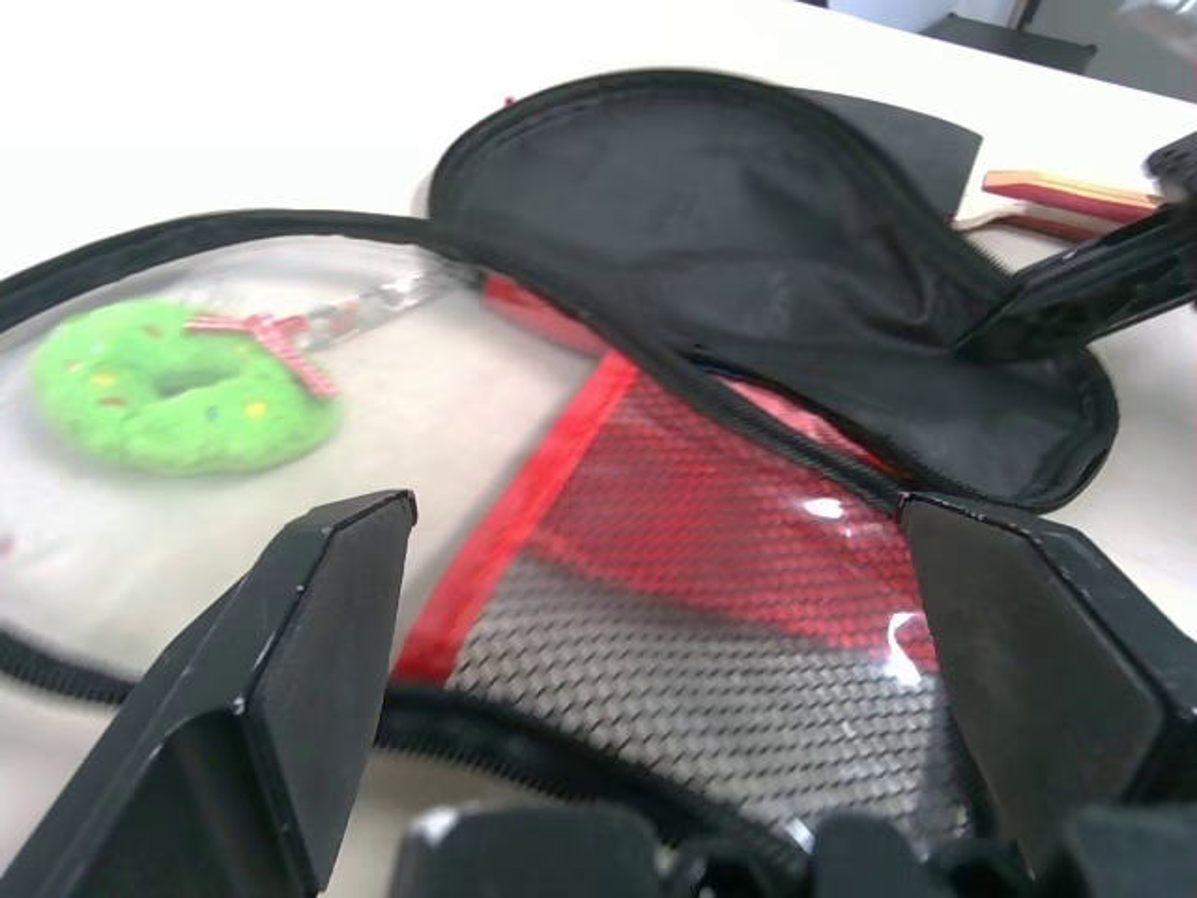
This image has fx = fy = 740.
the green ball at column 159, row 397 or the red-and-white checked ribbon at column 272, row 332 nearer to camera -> the green ball
